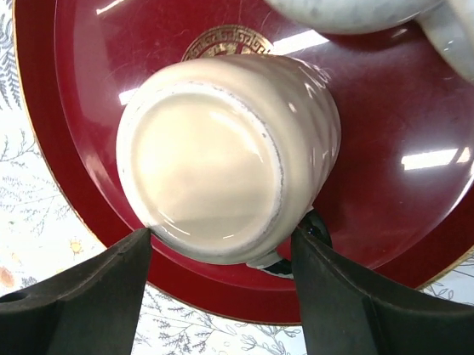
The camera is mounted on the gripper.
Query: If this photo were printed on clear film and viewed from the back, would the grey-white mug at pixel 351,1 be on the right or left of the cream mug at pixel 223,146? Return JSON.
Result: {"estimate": "left"}
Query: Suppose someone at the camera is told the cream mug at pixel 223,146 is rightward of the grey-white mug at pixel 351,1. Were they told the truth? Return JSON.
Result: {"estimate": "no"}
